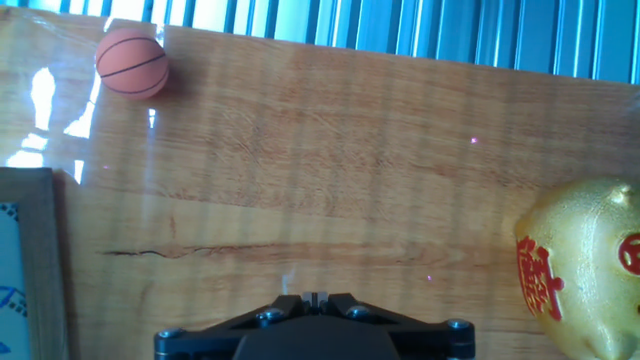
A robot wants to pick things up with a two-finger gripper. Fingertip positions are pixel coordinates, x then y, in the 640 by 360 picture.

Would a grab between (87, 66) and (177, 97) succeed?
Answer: Yes

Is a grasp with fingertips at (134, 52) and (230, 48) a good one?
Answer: No

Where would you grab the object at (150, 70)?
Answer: [[110, 103], [167, 35]]

